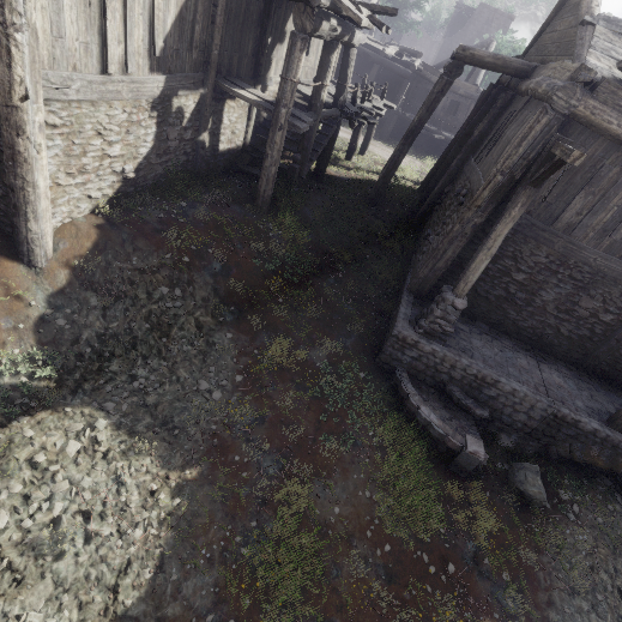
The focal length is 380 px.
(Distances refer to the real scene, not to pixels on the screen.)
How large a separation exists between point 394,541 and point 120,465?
5.02m

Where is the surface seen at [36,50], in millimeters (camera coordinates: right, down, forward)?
(-3929, -3724, 5463)

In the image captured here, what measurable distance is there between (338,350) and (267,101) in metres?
6.72

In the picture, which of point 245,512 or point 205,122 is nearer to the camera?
point 245,512

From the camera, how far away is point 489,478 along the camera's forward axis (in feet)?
27.9

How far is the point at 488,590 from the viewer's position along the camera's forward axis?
22.9 ft

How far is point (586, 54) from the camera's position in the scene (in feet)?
26.5

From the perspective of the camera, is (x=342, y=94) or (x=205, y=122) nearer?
(x=205, y=122)

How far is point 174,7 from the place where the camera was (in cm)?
771

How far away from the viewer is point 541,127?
26.6ft

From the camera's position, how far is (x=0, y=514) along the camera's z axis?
5.51m

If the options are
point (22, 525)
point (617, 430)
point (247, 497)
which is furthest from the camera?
point (617, 430)

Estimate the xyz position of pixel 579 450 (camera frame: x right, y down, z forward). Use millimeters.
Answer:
(6220, 3219, 8910)

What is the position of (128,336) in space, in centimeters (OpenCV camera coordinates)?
(-371, 51, 782)

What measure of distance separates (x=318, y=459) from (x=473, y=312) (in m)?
6.26

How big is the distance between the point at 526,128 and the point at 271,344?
7.44 meters

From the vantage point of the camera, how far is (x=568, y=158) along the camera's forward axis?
587cm

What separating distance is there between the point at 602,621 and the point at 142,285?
36.4ft

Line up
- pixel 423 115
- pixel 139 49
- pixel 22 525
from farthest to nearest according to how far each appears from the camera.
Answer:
pixel 423 115
pixel 139 49
pixel 22 525

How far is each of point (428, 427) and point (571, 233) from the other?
18.9ft

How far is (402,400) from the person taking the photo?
8999 millimetres

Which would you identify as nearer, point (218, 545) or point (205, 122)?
point (218, 545)

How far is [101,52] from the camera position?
21.9 feet
